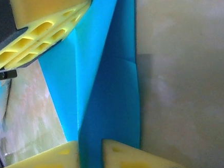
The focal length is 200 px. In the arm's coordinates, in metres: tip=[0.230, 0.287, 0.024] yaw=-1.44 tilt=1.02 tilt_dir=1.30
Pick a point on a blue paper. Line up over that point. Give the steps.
Blue paper: at (101, 80)
Going straight down, the gripper lands at: (91, 148)
Error right in the image ≈ -0.001 m
Error up in the image ≈ 0.031 m
Image right, in the arm's axes = (cos(yaw), sin(yaw)) = (cos(-1.44), sin(-1.44)) = (0.130, -0.991)
Image up, in the arm's axes = (-sin(yaw), cos(yaw)) = (0.991, 0.130)
Move = error right × image right + error up × image up = -0.001 × (0.130, -0.991) + 0.031 × (0.991, 0.130) = (0.031, 0.005) m
Target = tip + move = (0.230, 0.287) + (0.031, 0.005) = (0.261, 0.292) m
Length of the move = √(0.031² + 0.005²) = 0.031 m
Already lined up (within 0.02 m)? 0.031 ≥ 0.02, so no
